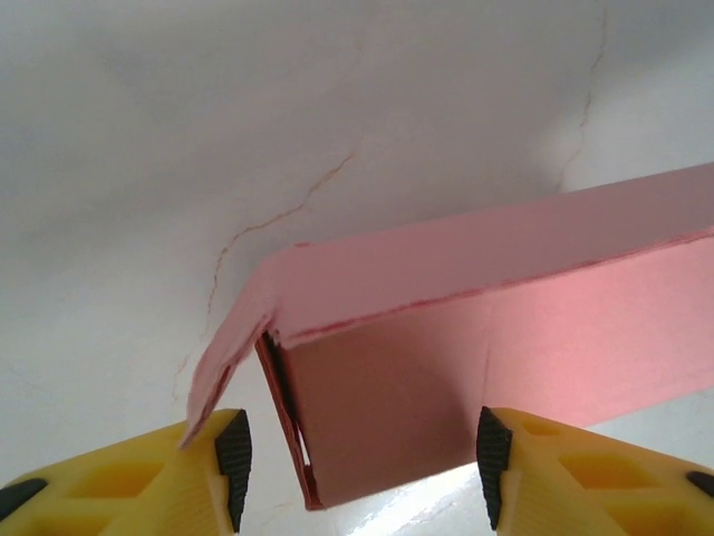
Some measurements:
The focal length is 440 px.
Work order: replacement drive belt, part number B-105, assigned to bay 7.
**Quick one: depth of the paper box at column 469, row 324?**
Approx. 9.0 centimetres.

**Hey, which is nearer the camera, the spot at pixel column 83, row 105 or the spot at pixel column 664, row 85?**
The spot at pixel column 83, row 105.

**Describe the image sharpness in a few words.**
Slightly soft and grainy

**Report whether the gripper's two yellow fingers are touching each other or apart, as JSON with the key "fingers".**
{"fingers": "apart"}

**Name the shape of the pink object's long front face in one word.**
Rectangle

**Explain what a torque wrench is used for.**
A torque wrench is used to tighten a bolt or nut to a specific torque.

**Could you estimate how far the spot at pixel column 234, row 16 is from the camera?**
Approx. 18.2 centimetres.

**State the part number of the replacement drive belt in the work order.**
The part number of the replacement drive belt is B-105.

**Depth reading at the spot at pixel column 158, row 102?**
Approx. 17.7 centimetres.

